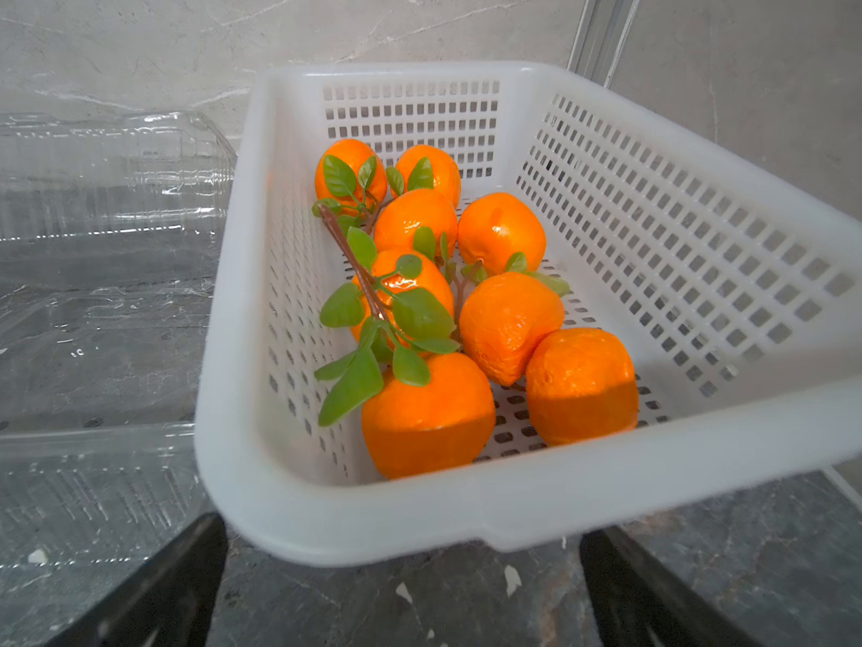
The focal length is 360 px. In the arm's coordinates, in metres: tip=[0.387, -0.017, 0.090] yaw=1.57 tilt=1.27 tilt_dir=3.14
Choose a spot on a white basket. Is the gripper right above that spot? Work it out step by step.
White basket: pixel (638, 494)
Spot straight below the gripper: (411, 531)
Error right in the image ≈ 0.054 m
Error up in the image ≈ 0.003 m
Image right, in the arm's axes = (cos(yaw), sin(yaw)) = (cos(1.57), sin(1.57)) = (0.001, 1.000)
Image up, in the arm's axes = (-sin(yaw), cos(yaw)) = (-1.000, 0.001)
Move = error right × image right + error up × image up = 0.054 × (0.001, 1.000) + 0.003 × (-1.000, 0.001) = (-0.003, 0.054) m
New position = tip + move = (0.387, -0.017) + (-0.003, 0.054) = (0.384, 0.037) m
Length of the move = √((-0.003)² + 0.054²) = 0.054 m
Lined up (within 0.02 m)? 0.054 ≥ 0.02, so no
